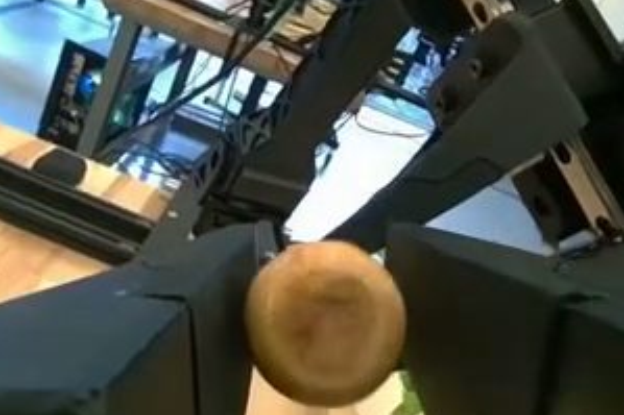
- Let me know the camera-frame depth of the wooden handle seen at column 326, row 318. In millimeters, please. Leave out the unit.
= 82
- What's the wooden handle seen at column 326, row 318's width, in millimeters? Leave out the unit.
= 20
